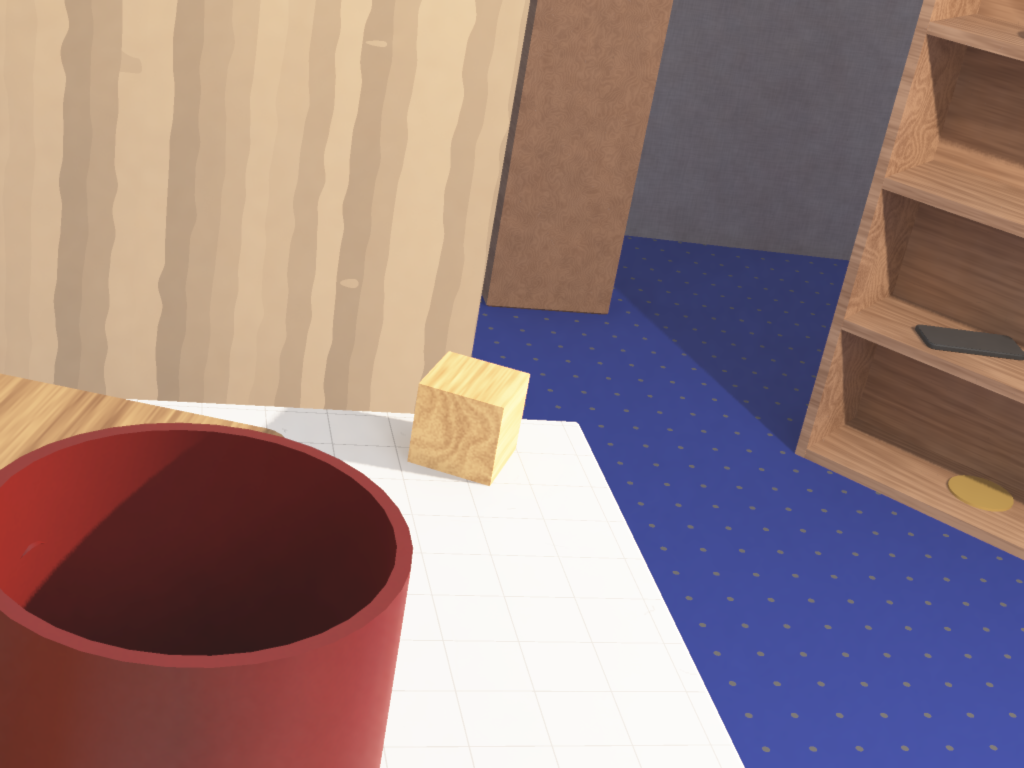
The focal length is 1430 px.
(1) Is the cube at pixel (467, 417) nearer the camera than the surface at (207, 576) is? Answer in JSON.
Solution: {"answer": false}
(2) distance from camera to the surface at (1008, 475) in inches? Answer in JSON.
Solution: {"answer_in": 80.9}
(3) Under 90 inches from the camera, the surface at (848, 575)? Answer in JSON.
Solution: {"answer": true}
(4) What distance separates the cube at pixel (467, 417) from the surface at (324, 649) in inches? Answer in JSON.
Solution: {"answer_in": 10.9}
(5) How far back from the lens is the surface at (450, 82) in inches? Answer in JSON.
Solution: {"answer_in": 29.3}
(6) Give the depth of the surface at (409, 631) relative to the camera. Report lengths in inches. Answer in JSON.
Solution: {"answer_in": 16.9}
